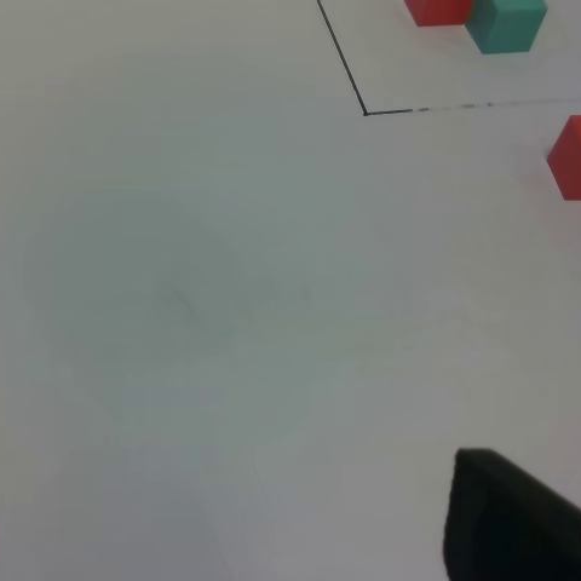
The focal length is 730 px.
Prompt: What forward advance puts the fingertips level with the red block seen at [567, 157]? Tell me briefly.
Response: Still 36.6 centimeters.

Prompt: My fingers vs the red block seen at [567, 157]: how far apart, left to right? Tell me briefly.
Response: Maybe 22.9 centimeters to the right.

